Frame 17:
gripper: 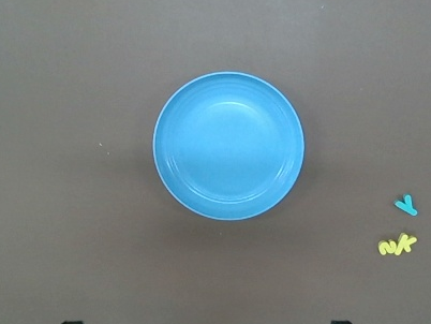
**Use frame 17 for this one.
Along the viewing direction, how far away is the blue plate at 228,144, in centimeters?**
~56.6 cm

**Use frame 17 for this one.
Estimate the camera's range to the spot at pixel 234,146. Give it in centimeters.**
~56.6 cm

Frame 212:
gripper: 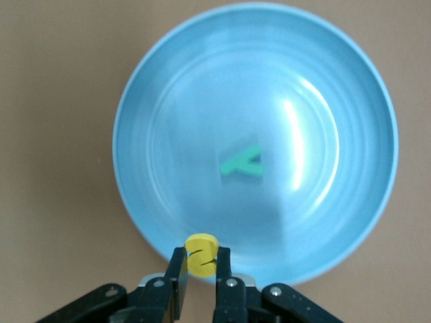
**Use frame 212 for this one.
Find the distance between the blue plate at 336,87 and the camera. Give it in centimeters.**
~18.2 cm

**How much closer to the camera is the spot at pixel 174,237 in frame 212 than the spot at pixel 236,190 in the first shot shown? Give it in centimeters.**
37.3 cm

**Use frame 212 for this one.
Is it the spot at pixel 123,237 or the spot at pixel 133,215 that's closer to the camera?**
the spot at pixel 133,215

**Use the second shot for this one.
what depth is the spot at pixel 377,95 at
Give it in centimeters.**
~16.8 cm

